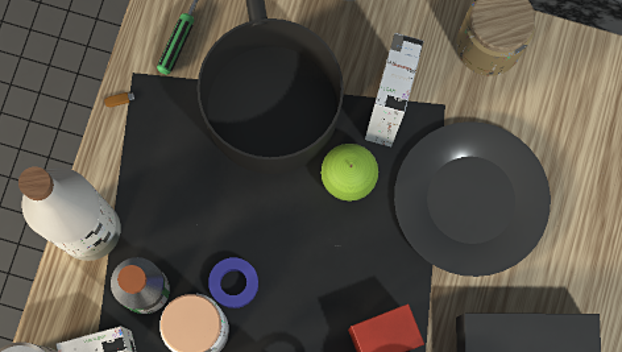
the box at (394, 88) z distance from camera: 125 centimeters
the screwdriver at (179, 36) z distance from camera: 142 centimeters
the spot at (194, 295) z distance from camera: 126 centimeters
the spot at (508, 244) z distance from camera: 138 centimeters
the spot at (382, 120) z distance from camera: 130 centimeters
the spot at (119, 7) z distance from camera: 230 centimeters
